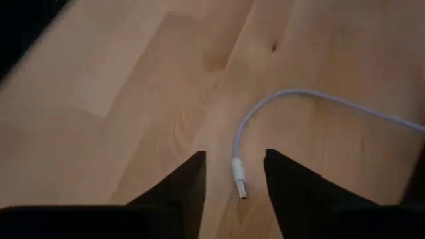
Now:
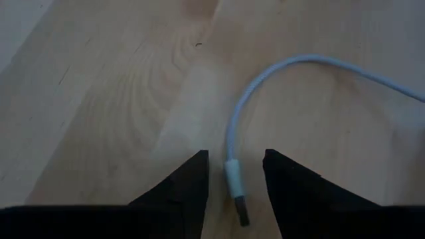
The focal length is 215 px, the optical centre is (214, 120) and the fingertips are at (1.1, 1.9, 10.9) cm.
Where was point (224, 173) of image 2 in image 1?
[233, 167]
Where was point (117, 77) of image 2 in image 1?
[166, 113]
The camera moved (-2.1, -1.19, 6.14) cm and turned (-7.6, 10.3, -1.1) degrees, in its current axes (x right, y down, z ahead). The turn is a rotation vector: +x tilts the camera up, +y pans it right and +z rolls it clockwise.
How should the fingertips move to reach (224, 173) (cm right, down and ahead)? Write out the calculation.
Same point in image 1: (233, 167)
Lens distortion: small
Corrected for the turn = (233, 167) rotated by (7.6, -10.3, 1.1) degrees = (194, 138)
Shift in y = 138 - 173 = -35 px
Pixels from centre = 138 - 120 = 18 px
Depth = (focal length * move down - pixels from centre * move ahead) / shift = (215 * (-1.19) - 18 * 6.14) / (-35) = (-255.85 - 110.52) / (-35) = -366.37 / (-35) = 10.5 cm
Right of the camera = (x - centre x) * depth / focal length = (224 - 214) * 10.5 / 215 = 0.5 cm
Down from the camera = (y - centre y) * depth / focal length = (173 - 120) * 10.5 / 215 = 2.6 cm
Offset = (right, down, depth) - fingertips = (0.5, 2.6, 10.5) - (1.1, 1.9, 10.9) = (-0.6, 0.7, -0.4) cm
Is that point where the fingertips would close? yes
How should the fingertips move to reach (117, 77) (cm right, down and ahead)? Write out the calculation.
Same point in image 1: (166, 113)
Lens distortion: small
Corrected for the turn = (166, 113) rotated by (7.6, -10.3, 1.1) degrees = (123, 81)
Shift in x = 123 - 117 = 6 px, too small to triangulate
Estimated depth ~ 11.3 cm
Right of the camera = (x - centre x) * depth / focal length = (117 - 214) * 11.3 / 215 = -5.1 cm
Down from the camera = (y - centre y) * depth / focal length = (77 - 120) * 11.3 / 215 = -2.3 cm
Offset = (right, down, depth) - fingertips = (-5.1, -2.3, 11.3) - (1.1, 1.9, 10.9) = (-6.2, -4.2, 0.4) cm
Is that point where the fingertips would close? no
